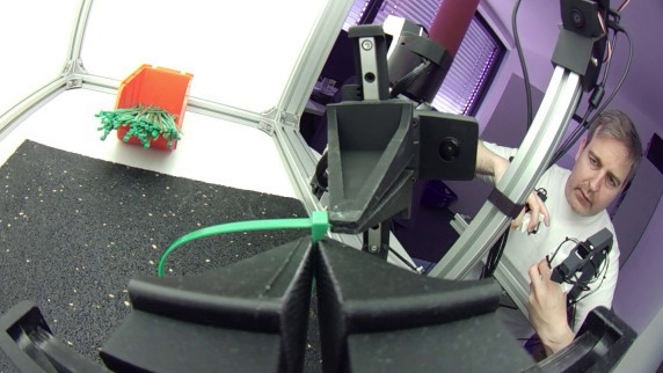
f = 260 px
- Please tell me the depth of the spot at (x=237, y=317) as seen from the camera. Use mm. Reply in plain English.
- Roughly 37 millimeters.
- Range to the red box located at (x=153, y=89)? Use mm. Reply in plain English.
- Roughly 509 millimeters from the viewpoint.
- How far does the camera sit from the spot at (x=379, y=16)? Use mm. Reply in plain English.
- Its depth is about 2195 millimeters.
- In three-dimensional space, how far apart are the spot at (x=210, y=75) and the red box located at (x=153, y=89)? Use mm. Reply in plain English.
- The distance is about 193 millimeters.
